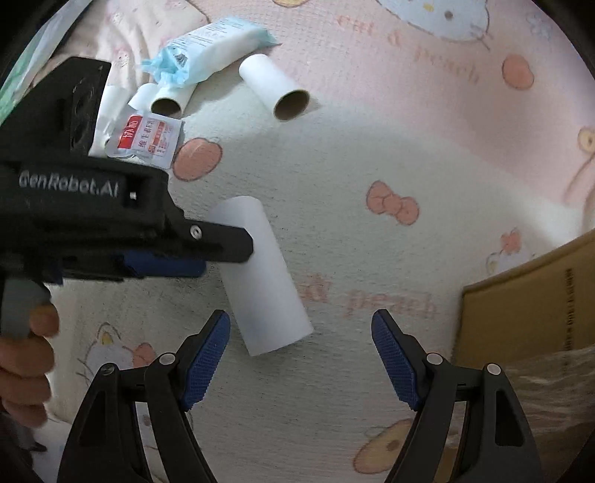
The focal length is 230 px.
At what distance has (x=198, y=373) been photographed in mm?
73

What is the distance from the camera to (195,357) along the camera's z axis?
7.6 cm

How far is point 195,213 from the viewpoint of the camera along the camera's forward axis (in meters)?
0.18

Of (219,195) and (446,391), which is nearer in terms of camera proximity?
(446,391)

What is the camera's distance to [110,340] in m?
0.15

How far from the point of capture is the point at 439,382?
0.06 metres

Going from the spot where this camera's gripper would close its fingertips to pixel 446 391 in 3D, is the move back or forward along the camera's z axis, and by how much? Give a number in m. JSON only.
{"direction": "back", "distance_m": 0.079}

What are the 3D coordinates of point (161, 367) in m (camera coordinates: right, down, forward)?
(-0.052, 0.046, 0.068)

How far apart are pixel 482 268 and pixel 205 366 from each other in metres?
0.26

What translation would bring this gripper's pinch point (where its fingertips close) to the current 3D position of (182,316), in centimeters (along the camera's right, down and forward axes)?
(-9.8, 2.1, 4.0)

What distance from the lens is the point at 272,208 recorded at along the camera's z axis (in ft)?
0.62

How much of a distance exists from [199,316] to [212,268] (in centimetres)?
4.2

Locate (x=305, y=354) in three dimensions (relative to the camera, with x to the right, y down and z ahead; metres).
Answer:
(0.007, 0.082, 0.165)

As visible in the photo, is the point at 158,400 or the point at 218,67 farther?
the point at 218,67

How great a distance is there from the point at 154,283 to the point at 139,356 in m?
0.07

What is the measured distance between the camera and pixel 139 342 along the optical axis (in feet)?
0.52

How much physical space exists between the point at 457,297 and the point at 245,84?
33.1cm

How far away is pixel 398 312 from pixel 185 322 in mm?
180

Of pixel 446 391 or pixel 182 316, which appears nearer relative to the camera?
pixel 446 391

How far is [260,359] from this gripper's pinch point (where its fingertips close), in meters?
0.07

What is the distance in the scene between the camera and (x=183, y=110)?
198 millimetres

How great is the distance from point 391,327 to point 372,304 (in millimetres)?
93

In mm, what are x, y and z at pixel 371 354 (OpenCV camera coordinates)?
(61, 87, 167)

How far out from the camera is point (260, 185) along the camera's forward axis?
192 mm

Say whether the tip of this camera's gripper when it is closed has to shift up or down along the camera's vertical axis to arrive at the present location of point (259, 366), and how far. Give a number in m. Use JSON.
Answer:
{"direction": "down", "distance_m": 0.056}
